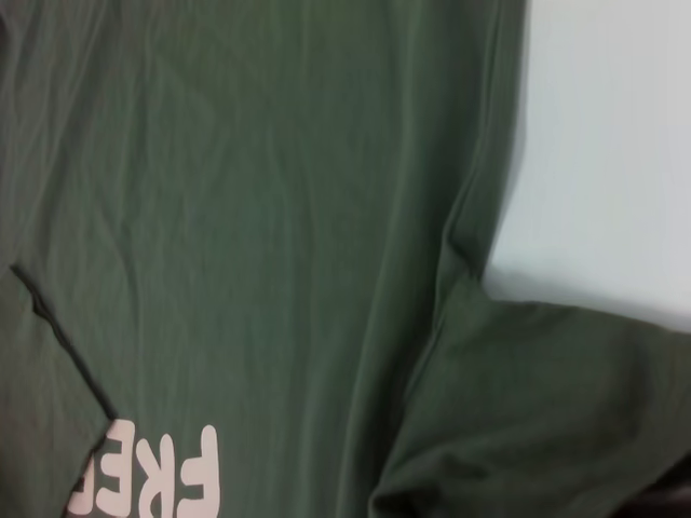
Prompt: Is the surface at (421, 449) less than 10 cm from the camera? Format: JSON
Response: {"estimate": false}

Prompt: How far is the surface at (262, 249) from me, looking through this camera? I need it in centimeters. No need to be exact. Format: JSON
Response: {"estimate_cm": 31}

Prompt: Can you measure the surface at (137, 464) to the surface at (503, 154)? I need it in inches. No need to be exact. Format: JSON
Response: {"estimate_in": 10}

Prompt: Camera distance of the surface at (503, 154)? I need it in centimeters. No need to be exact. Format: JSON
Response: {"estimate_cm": 23}

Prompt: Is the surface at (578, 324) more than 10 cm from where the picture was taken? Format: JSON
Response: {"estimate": true}

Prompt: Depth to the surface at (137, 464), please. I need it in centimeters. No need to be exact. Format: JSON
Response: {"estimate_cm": 36}

